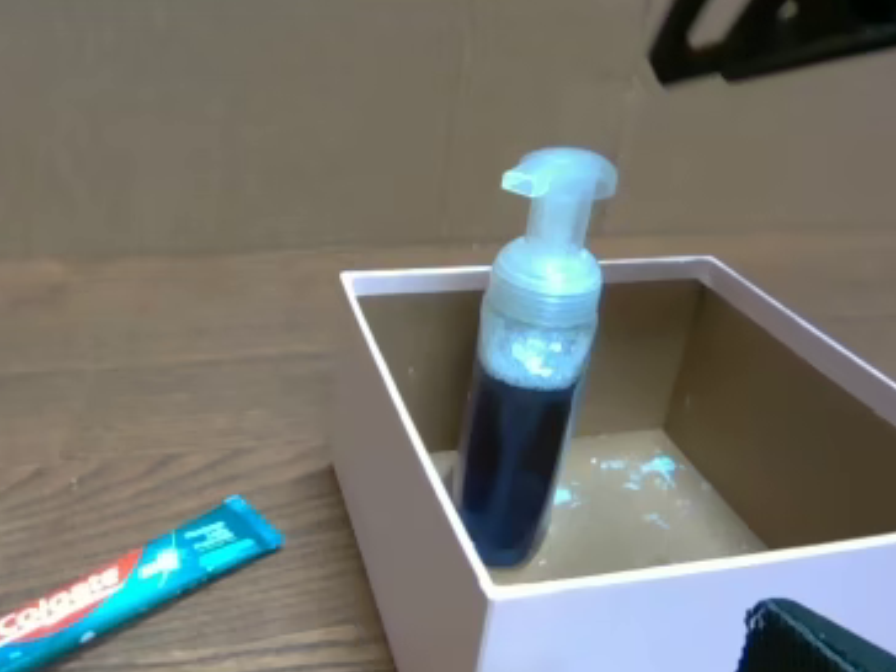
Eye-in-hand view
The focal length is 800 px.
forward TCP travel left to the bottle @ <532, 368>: 7 inches
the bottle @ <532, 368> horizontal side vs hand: Right
